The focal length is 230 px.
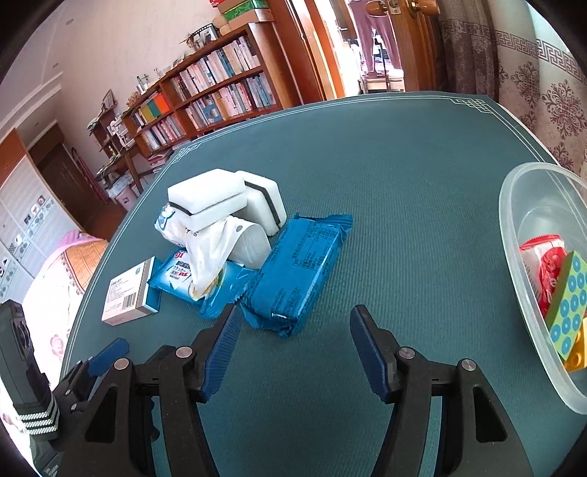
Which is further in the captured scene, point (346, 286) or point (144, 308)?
point (144, 308)

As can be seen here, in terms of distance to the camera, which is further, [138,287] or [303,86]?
[303,86]

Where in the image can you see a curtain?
(532, 73)

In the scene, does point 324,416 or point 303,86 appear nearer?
point 324,416

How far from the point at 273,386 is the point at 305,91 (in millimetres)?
1405

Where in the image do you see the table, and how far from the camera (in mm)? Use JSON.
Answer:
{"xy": [404, 165], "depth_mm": 207}

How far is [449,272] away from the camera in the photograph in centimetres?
13.1

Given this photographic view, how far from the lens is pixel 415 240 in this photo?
0.508 feet

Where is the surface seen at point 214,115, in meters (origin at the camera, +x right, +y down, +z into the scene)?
(-0.531, -0.889, 1.247)

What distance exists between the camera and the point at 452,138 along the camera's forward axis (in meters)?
0.210

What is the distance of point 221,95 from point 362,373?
4.951 ft

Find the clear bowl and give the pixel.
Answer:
(532,235)

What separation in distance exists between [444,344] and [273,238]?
16.3 centimetres

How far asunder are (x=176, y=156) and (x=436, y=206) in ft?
1.897

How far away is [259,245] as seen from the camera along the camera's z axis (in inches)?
6.73

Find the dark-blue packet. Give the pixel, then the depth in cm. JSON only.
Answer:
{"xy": [299, 268], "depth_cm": 14.8}

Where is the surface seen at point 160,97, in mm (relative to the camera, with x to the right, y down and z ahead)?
(-1039, -1172, 1230)

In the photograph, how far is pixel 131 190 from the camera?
2365 mm

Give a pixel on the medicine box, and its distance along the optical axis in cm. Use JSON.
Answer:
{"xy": [128, 294], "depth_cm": 20.1}

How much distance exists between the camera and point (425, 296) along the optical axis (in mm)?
128

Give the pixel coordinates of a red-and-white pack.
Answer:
[543,261]

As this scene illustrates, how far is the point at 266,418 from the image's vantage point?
11.3 centimetres

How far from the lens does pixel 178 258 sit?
0.202 metres
